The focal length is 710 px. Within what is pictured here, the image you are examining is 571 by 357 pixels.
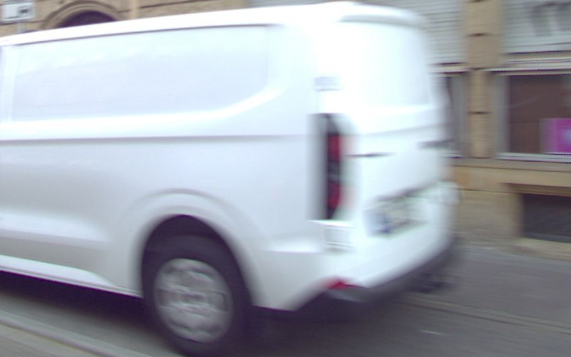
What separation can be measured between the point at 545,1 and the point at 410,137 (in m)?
3.56

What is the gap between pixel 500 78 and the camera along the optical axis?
6915mm

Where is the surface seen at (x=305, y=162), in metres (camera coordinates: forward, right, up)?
(3.63, 0.09, 0.08)

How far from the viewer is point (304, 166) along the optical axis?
3.62 m

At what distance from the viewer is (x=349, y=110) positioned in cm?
366

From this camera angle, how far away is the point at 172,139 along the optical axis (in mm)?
3958

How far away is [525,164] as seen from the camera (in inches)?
267

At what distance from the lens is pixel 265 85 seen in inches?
148

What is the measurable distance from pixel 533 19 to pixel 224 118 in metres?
4.24

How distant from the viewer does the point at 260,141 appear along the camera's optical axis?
3.72 m

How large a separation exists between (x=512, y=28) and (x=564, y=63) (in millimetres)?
528

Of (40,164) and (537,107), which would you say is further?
(537,107)

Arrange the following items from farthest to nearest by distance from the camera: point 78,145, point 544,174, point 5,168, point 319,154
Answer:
point 544,174
point 5,168
point 78,145
point 319,154

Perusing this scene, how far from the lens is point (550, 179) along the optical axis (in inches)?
265

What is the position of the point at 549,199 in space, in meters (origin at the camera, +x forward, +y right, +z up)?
(7.01, 2.25, -0.14)

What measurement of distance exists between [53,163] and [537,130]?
4471 millimetres

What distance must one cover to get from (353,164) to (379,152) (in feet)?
0.63

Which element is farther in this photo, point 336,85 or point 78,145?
point 78,145

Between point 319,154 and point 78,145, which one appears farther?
point 78,145

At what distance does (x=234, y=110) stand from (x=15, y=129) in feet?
5.44

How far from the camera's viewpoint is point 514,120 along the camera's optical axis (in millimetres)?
7034

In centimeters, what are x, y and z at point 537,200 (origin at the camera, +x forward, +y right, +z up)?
(703, 216, -16)

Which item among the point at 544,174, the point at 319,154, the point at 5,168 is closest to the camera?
the point at 319,154
